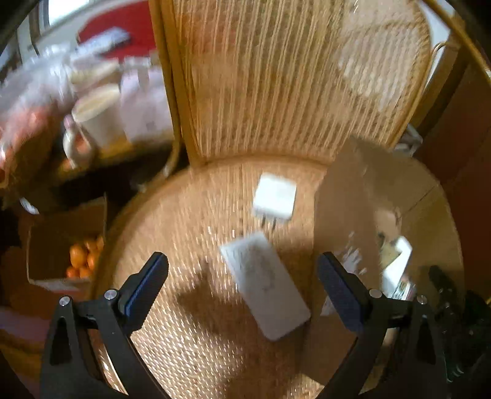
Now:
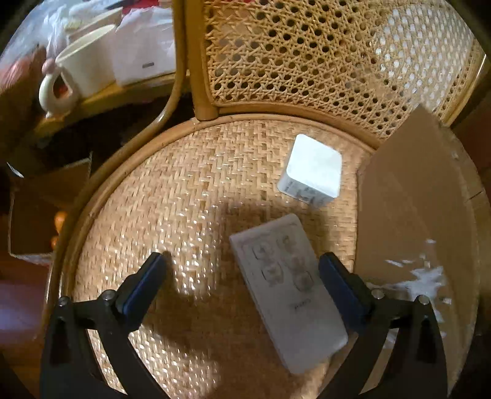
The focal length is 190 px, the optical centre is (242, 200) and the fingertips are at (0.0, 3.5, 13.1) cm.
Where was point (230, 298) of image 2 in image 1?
[223, 289]
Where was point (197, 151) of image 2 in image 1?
[194, 193]
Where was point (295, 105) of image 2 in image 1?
[264, 148]
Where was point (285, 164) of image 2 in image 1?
[254, 197]
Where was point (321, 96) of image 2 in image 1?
[282, 137]
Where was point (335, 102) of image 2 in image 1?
[295, 139]
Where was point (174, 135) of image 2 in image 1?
[177, 181]
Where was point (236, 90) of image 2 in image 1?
[217, 143]
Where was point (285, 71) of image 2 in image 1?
[252, 124]
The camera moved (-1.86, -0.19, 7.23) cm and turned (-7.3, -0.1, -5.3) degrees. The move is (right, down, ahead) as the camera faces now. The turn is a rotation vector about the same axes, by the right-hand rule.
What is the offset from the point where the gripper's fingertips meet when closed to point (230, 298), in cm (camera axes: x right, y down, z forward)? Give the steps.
Match in image 1: (223, 289)
Lens distortion: large, but it has little effect on this depth
Without the rotation = (223, 289) rotated by (7.3, 0.1, 5.3) degrees = (218, 259)
Parallax in y = 259 - 298 = -39 px
Pixels from centre = 259 - 200 = 59 px
Depth = (focal length * move down - pixels from centre * move ahead) / parallax = (190 * (-0.19) - 59 * 7.23) / (-39) = (-36.1 - 426.57) / (-39) = -462.67 / (-39) = 11.9 cm
Right of the camera: about -0.8 cm
Down from the camera: about 6.7 cm
From the fingertips = (right, down, depth) - fingertips = (-0.8, 6.7, 11.9) - (0.0, 3.5, 13.1) = (-0.8, 3.2, -1.2) cm
Between the fingers? no
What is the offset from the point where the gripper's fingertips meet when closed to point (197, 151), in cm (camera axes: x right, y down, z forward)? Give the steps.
Match in image 1: (194, 193)
Lens distortion: small
Without the rotation = (194, 193) rotated by (7.3, 0.1, 5.3) degrees = (196, 164)
Parallax in y = 164 - 151 = 13 px
Pixels from centre = 164 - 200 = -36 px
Depth = (focal length * move down - pixels from centre * move ahead) / parallax = (190 * (-0.19) - (-36) * 7.23) / 13 = (-36.1 - (-260.28)) / 13 = 224.18 / 13 = 17.2 cm
Right of the camera: about -4.3 cm
Down from the camera: about -4.7 cm
From the fingertips = (right, down, depth) - fingertips = (-4.3, -4.7, 17.2) - (0.0, 3.5, 13.1) = (-4.3, -8.2, 4.1) cm
Between the fingers? no
